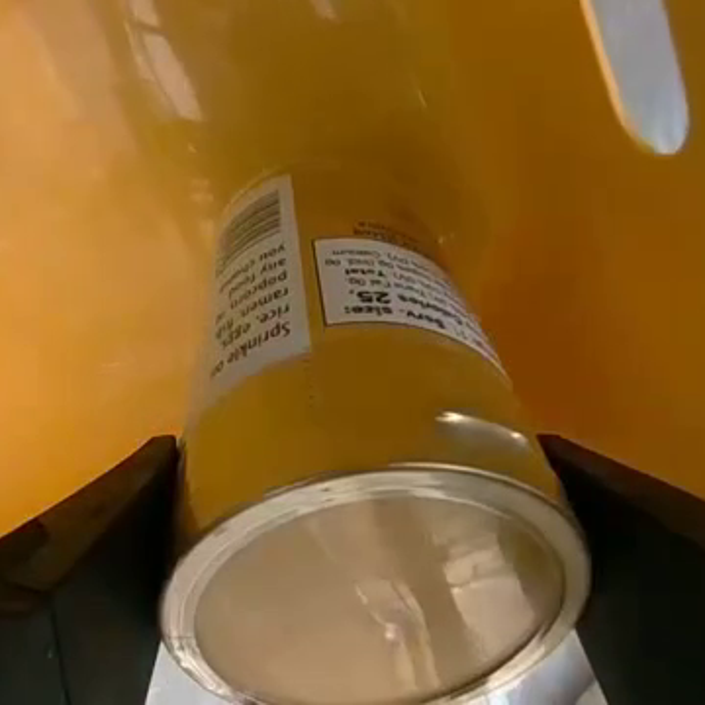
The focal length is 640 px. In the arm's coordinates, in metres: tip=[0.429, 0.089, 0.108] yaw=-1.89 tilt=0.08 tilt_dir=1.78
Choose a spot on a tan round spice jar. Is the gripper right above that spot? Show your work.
Tan round spice jar: at (355, 392)
Going straight down, the gripper lands at: (360, 462)
Error right in the picture ≈ -0.002 m
Error up in the picture ≈ 0.022 m
Picture right, in the arm's axes = (cos(yaw), sin(yaw)) = (cos(-1.89), sin(-1.89)) = (-0.314, -0.949)
Picture up, in the arm's axes = (-sin(yaw), cos(yaw)) = (0.949, -0.314)
Move = error right × picture right + error up × picture up = -0.002 × (-0.314, -0.949) + 0.022 × (0.949, -0.314) = (0.022, -0.005) m
Goal = tip + move = (0.429, 0.089) + (0.022, -0.005) = (0.451, 0.084) m
Distance to move = √(0.022² + (-0.005)²) = 0.023 m
Lined up (within 0.02 m)? 0.023 ≥ 0.02, so no
